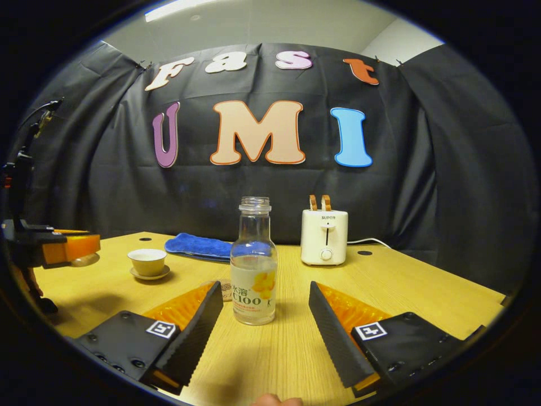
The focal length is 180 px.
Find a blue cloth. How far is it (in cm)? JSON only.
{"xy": [189, 246], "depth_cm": 48.8}
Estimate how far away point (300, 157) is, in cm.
65.1
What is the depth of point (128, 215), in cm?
70.1
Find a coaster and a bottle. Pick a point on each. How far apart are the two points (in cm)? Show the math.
Coaster: at (166, 269), depth ≈ 33.9 cm
Bottle: at (254, 255), depth ≈ 20.4 cm
Gap across the image ≈ 23.9 cm
Depth gap = 33.9 − 20.4 = 13.5 cm
Total distance = √(gap across the image² + depth gap²) = √(23.9² + 13.5²) = 27.4 cm
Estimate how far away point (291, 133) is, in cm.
64.4
